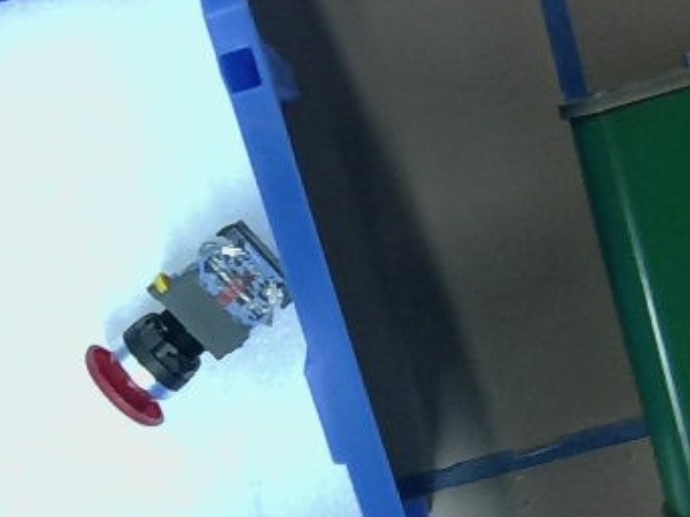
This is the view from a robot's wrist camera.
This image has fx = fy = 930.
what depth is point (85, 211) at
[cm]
34.7 centimeters
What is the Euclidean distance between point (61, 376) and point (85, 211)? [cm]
6.5 centimeters
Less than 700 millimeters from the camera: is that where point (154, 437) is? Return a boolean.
True
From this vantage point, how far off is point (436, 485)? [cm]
39.0 centimeters
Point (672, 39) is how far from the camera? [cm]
36.1 centimeters
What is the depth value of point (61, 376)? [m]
0.355 meters
